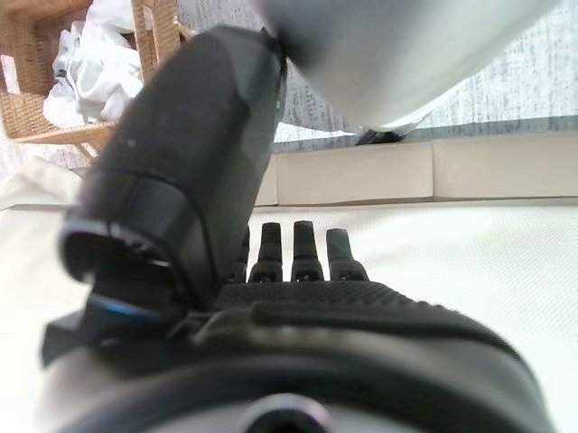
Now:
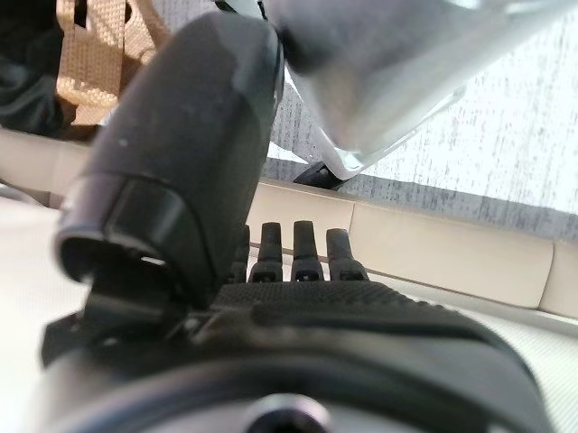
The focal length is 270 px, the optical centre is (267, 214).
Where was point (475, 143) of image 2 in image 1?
[528, 68]
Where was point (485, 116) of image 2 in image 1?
[531, 40]
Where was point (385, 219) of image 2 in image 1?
[462, 153]
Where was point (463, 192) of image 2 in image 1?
[527, 118]
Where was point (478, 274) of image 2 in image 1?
[568, 182]
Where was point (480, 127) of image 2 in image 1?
[529, 51]
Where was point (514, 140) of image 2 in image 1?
[567, 55]
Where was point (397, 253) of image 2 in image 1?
[482, 181]
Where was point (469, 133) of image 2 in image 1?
[519, 60]
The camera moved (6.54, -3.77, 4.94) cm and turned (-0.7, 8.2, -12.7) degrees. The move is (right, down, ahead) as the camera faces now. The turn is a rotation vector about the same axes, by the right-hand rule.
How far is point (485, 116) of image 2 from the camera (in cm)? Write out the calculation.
In image 1: (531, 40)
Lens distortion: small
Corrected for the turn = (531, 40) rotated by (0.7, -8.2, 12.7) degrees = (493, 108)
Shift in x = 493 - 485 = 8 px, too small to triangulate
Estimated depth ~ 45.8 cm
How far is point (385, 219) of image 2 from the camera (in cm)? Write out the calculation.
In image 1: (462, 153)
Lens distortion: small
Corrected for the turn = (462, 153) rotated by (0.7, -8.2, 12.7) degrees = (417, 192)
Shift in x = 417 - 385 = 32 px
Pixels from centre = 417 - 267 = 150 px
Depth = (focal length * move right - pixels from centre * move ahead) / shift = (270 * 6.54 - 150 * 4.94) / 32 = (1765.8 - 741) / 32 = 1024.8 / 32 = 32.0 cm
